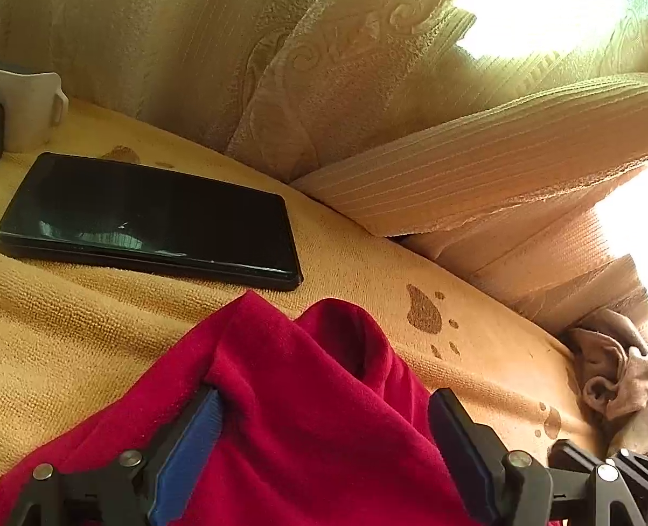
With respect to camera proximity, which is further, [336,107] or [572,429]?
[572,429]

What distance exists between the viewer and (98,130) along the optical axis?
176mm

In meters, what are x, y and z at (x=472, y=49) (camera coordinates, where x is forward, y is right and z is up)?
(0.174, 0.097, 0.147)

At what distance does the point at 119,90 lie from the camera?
0.190 m

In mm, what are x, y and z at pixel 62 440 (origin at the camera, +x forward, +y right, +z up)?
(72, -87, -55)

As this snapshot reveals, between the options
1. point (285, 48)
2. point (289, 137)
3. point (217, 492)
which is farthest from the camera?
point (289, 137)

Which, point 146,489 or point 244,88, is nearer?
point 146,489

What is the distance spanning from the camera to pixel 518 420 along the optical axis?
0.211m

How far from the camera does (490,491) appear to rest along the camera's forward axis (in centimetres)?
5.9

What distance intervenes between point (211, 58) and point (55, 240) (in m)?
0.161

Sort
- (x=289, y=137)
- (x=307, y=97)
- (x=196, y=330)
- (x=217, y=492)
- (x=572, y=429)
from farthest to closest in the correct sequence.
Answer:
(x=572, y=429)
(x=289, y=137)
(x=307, y=97)
(x=196, y=330)
(x=217, y=492)

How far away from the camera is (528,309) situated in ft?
1.131

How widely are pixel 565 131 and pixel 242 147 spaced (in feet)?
0.671

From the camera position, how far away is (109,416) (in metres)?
0.084

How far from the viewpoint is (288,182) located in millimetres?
250

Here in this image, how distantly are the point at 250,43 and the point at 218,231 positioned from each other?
0.133 meters

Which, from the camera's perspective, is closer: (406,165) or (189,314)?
(189,314)

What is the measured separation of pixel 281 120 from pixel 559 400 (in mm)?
373

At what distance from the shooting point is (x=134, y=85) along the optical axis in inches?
7.56

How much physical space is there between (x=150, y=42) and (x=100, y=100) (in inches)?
2.35

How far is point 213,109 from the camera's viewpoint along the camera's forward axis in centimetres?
21.8

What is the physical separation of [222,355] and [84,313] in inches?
2.32

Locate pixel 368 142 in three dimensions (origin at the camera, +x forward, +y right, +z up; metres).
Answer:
(0.223, 0.031, 0.086)
